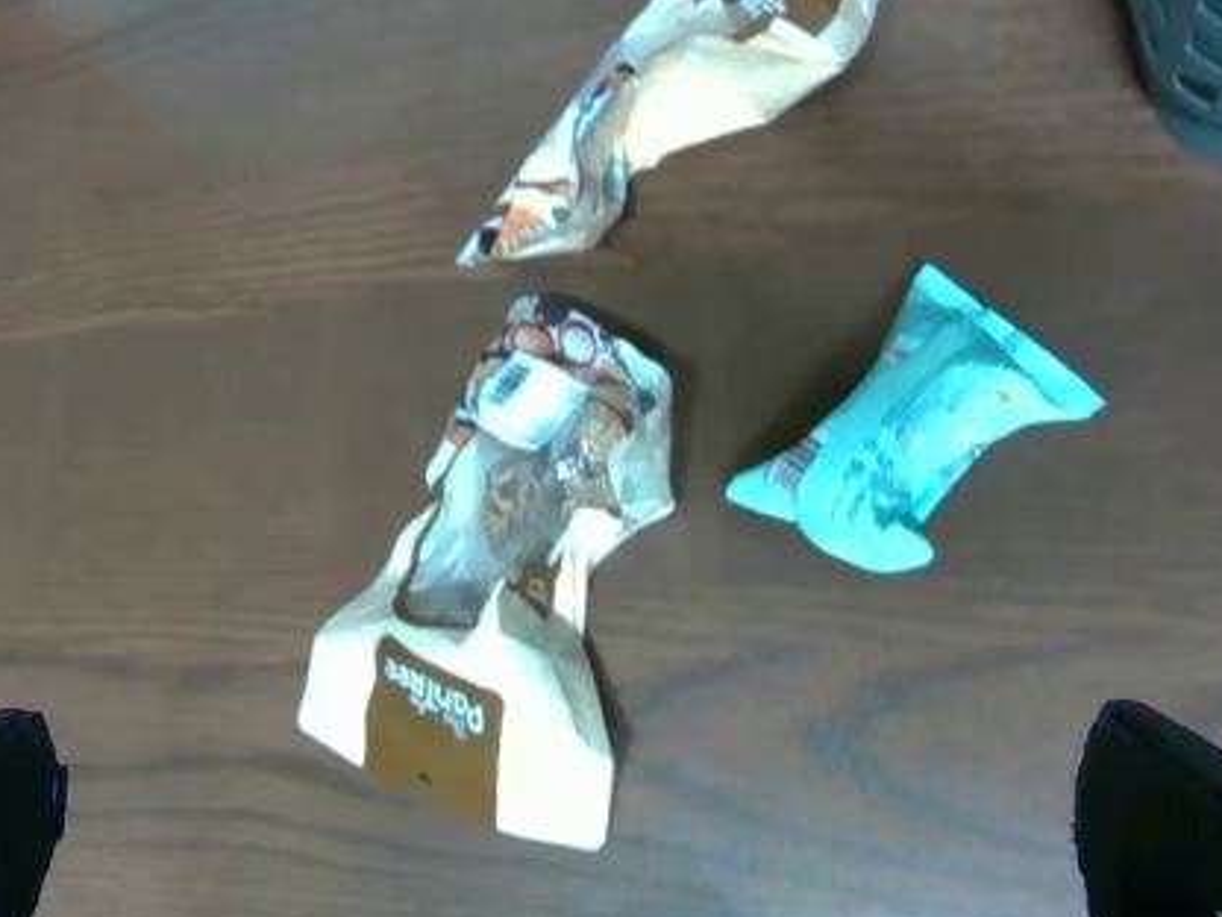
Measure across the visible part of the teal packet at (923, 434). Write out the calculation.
Physical size ≈ 11.5 cm
Endpoints: (822, 548), (1018, 330)
Apparent size = sqrt((1018 - 822)^2 + (548 - 330)^2) = 293 px
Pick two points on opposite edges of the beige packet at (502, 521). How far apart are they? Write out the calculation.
Physical size ≈ 22.3 cm
Endpoints: (445, 807), (547, 297)
Apparent size = sqrt((547 - 445)^2 + (807 - 297)^2) = 520 px
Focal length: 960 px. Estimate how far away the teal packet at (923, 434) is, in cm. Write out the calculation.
Distance = focal length * physical size / apparent size = 960 * 11.5 / 293 = 37.7 cm
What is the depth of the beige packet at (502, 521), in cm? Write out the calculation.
Distance = focal length * physical size / apparent size = 960 * 22.3 / 520 = 41.2 cm
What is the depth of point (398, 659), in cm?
39.2
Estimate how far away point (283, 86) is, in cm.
56.6
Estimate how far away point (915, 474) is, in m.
0.355
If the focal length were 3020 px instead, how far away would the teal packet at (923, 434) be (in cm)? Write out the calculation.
Distance = focal length * physical size / apparent size = 3020 * 11.5 / 293 = 118.5 cm
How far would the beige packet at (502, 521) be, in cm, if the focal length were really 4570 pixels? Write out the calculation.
Distance = focal length * physical size / apparent size = 4570 * 22.3 / 520 = 196.0 cm
